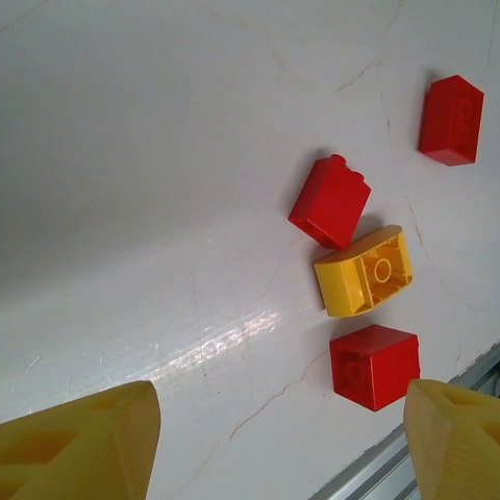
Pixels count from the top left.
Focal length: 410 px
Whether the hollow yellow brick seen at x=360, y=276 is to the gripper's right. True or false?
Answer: True.
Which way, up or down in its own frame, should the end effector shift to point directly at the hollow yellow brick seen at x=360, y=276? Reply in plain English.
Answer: The gripper should go down.
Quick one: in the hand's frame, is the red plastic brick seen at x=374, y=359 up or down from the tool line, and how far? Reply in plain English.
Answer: The gripper should go 7.0 cm down.
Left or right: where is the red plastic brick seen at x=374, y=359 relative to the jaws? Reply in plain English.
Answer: Right!
